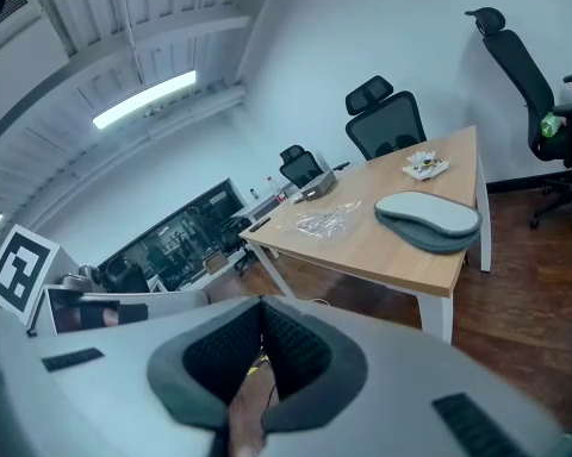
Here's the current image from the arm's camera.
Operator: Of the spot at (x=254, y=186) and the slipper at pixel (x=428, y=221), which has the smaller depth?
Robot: The slipper at pixel (x=428, y=221)
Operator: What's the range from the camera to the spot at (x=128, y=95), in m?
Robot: ~1.047 m
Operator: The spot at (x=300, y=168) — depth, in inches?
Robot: ~83.9 in
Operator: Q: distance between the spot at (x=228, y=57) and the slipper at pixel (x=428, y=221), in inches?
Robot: ~123.5 in
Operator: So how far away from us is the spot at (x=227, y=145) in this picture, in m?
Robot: ~2.885 m
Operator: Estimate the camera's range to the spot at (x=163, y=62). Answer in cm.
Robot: ~136.5 cm
